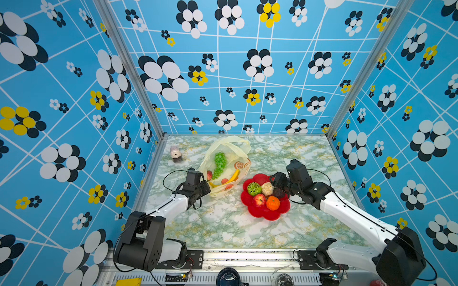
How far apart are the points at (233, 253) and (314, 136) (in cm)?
90.1
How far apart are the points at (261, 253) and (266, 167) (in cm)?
45.5
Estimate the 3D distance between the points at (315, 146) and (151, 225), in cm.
106.0
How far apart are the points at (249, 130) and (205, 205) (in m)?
0.600
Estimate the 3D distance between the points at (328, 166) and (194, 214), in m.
0.818
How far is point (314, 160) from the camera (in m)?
1.093
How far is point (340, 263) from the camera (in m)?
0.601
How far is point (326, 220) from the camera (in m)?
0.861
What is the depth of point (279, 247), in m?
0.787
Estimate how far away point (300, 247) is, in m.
0.787
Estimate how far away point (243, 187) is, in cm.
91.6
